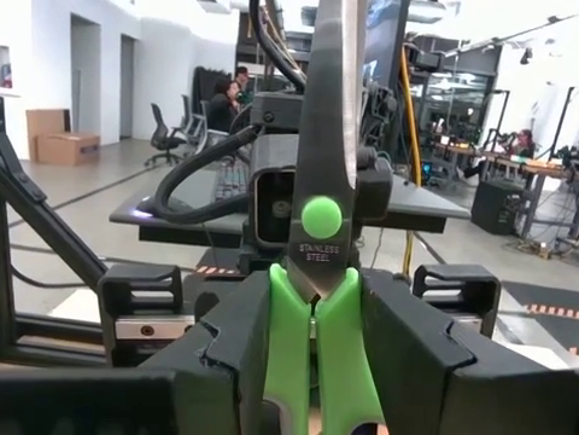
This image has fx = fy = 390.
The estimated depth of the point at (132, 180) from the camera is 4.75 metres.
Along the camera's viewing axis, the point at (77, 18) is 5.33 metres out.
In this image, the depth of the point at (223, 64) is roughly 5.32 metres.
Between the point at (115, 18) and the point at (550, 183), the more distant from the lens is the point at (115, 18).
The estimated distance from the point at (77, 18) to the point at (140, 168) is 2.29 metres.
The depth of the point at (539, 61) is 4.94 metres.
